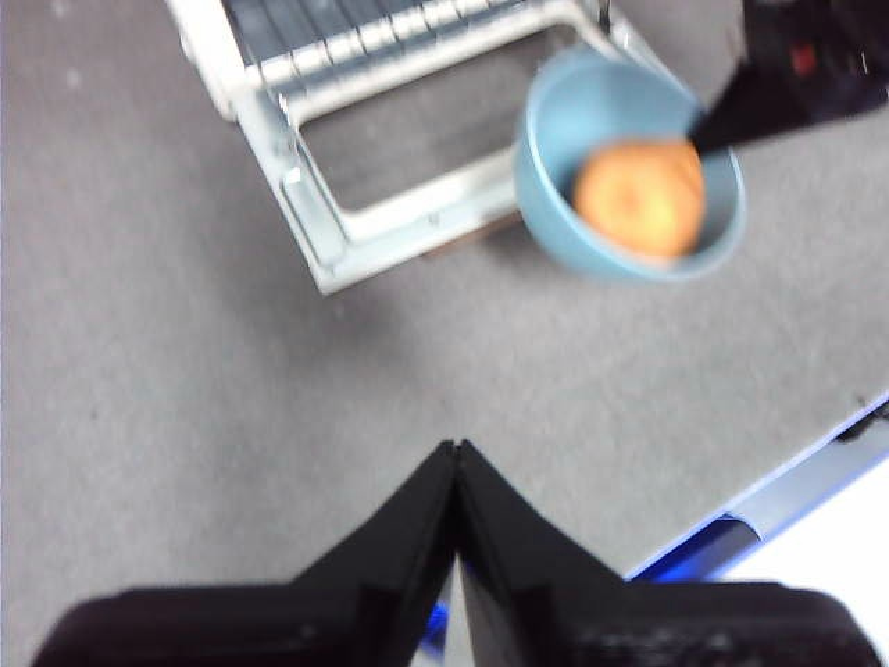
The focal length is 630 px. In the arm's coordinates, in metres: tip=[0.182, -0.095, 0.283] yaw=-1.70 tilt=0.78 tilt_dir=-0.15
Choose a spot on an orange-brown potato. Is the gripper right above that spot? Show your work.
Orange-brown potato: at (636, 188)
Going straight down, the gripper lands at: (450, 574)
Error right in the image ~ 0.100 m
Error up in the image ~ 0.188 m
Image right, in the arm's axes = (cos(yaw), sin(yaw)) = (cos(-1.70), sin(-1.70)) = (-0.129, -0.992)
Image up, in the arm's axes = (-sin(yaw), cos(yaw)) = (0.992, -0.129)
Move = error right * image right + error up * image up = 0.100 * (-0.129, -0.992) + 0.188 * (0.992, -0.129) = (0.174, -0.123) m
Target = tip + move = (0.182, -0.095) + (0.174, -0.123) = (0.356, -0.218) m
Length of the move = sqrt(0.174**2 + (-0.123)**2) = 0.213 m
Lined up (within 0.02 m)? 0.213 >= 0.02, so no
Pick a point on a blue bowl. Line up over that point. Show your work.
Blue bowl: at (591, 100)
Going straight down, the gripper lands at: (450, 574)
Error right in the image ~ 0.082 m
Error up in the image ~ 0.255 m
Image right, in the arm's axes = (cos(yaw), sin(yaw)) = (cos(-1.70), sin(-1.70)) = (-0.129, -0.992)
Image up, in the arm's axes = (-sin(yaw), cos(yaw)) = (0.992, -0.129)
Move = error right * image right + error up * image up = 0.082 * (-0.129, -0.992) + 0.255 * (0.992, -0.129) = (0.242, -0.114) m
Target = tip + move = (0.182, -0.095) + (0.242, -0.114) = (0.424, -0.209) m
Length of the move = sqrt(0.242**2 + (-0.114)**2) = 0.268 m
Lined up already (within 0.02 m)? 0.268 >= 0.02, so no
